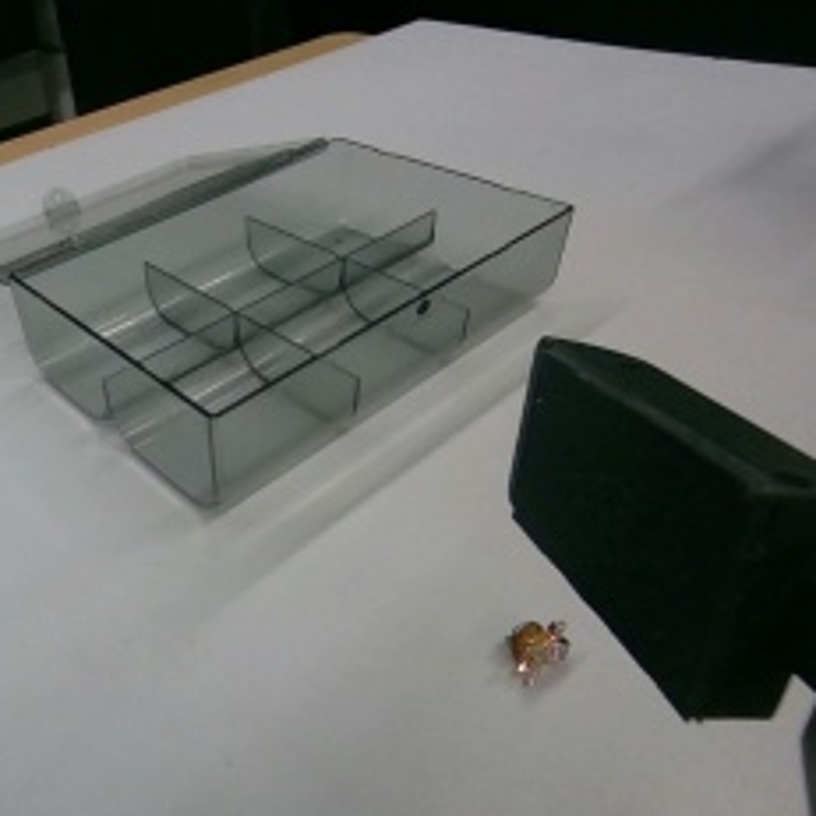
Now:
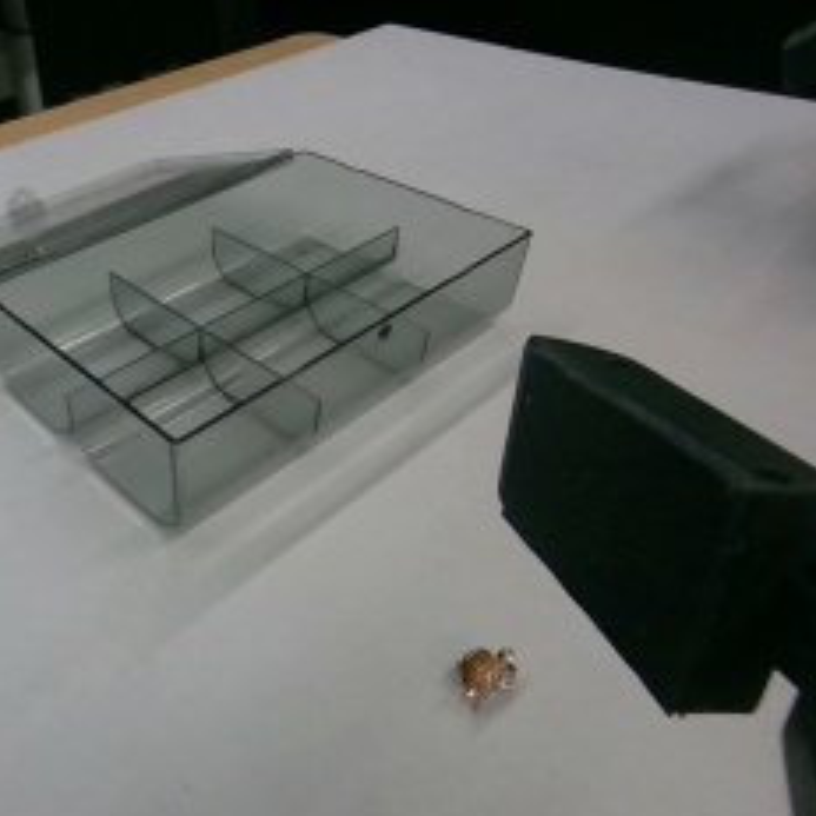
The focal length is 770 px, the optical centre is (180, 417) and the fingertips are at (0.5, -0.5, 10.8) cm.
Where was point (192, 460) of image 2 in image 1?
[228, 441]
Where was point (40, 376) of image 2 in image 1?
[77, 364]
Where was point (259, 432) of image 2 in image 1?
[296, 413]
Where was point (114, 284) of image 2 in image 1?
[150, 274]
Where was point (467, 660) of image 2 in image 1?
[518, 633]
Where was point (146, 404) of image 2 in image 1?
[187, 386]
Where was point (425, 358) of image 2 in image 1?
[466, 338]
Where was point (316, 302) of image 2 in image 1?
[352, 286]
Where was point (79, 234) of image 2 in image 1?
[114, 225]
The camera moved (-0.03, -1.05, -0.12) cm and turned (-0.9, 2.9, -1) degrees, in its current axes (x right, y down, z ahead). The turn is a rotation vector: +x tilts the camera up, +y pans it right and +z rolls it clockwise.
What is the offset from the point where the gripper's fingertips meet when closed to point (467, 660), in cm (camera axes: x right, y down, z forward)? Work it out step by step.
Match in image 1: (518, 633)
Lens distortion: small
With the camera's turn undone = (518, 633) rotated by (0.9, -2.9, 1) degrees = (468, 621)
Parallax in y = 621 - 660 = -39 px
Pixels from centre = 621 - 417 = 204 px
Depth = (focal length * move down - pixels from centre * move ahead) / parallax = (770 * (-1.05) - 204 * (-0.12)) / (-39) = (-808.5 - (-24.48)) / (-39) = -784.02 / (-39) = 20.1 cm
Right of the camera = (x - centre x) * depth / focal length = (467 - 180) * 20.1 / 770 = 7.5 cm
Down from the camera = (y - centre y) * depth / focal length = (660 - 417) * 20.1 / 770 = 6.3 cm
Offset = (right, down, depth) - fingertips = (7.5, 6.3, 20.1) - (0.5, -0.5, 10.8) = (7.0, 6.8, 9.3) cm
Would closing now pinch that exact spot? no
